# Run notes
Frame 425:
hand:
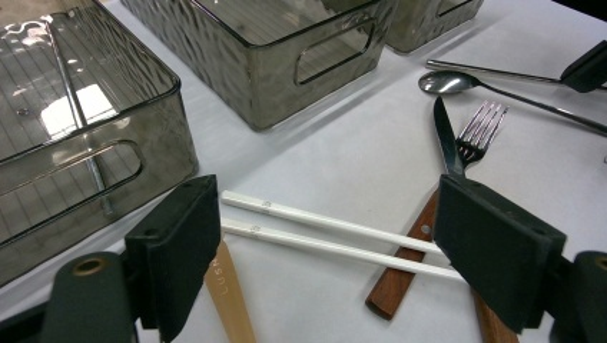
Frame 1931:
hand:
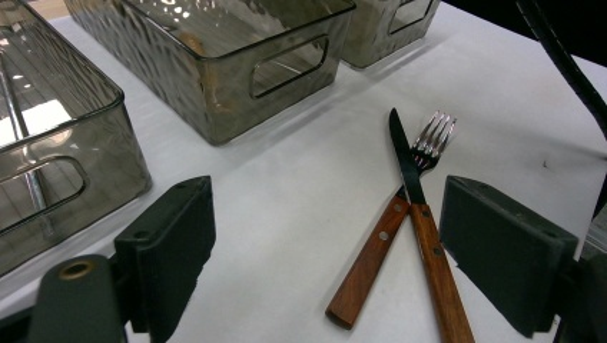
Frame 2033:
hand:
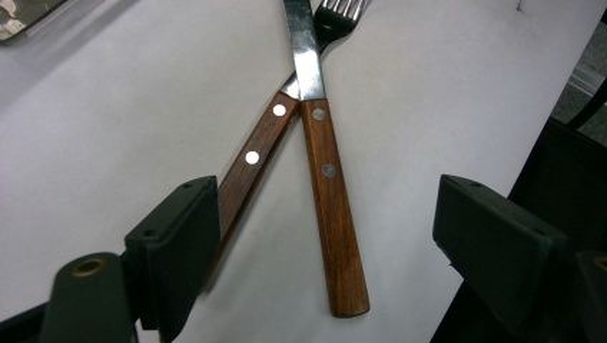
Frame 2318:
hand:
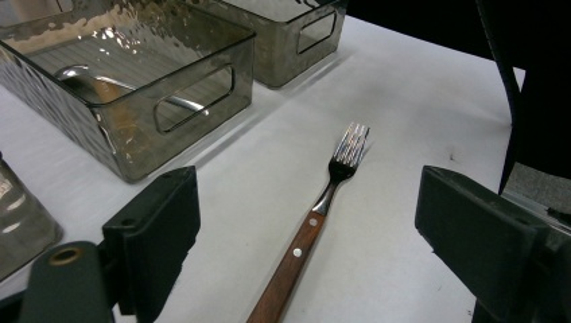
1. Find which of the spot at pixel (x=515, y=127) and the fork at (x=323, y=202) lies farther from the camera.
spot at pixel (x=515, y=127)
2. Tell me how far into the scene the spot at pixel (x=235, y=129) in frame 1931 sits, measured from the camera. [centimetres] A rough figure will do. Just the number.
24
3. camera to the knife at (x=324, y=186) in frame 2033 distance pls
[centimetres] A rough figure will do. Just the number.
14
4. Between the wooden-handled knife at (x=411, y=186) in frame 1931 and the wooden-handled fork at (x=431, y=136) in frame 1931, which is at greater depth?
wooden-handled fork
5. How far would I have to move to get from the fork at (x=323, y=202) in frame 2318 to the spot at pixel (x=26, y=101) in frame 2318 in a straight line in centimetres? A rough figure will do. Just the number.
29
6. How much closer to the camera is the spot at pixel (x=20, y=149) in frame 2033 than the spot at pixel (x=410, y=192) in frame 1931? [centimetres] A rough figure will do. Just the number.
9
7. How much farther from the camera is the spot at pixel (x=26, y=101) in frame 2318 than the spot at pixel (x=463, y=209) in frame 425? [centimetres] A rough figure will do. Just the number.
19
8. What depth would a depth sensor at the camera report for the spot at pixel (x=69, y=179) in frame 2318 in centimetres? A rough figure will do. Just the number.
23
